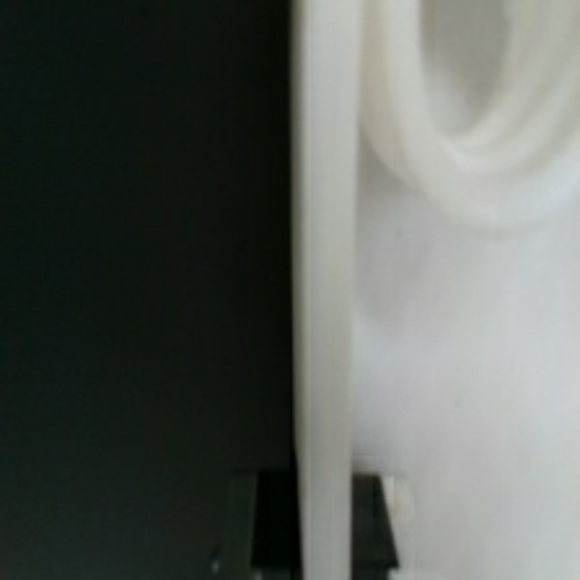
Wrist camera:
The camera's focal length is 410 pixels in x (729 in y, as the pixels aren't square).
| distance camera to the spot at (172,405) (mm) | 115 |
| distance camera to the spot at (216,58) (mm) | 102 |
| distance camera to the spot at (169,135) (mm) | 105 |
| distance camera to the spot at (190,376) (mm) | 114 |
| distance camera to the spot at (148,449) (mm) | 117 |
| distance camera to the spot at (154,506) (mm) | 120 |
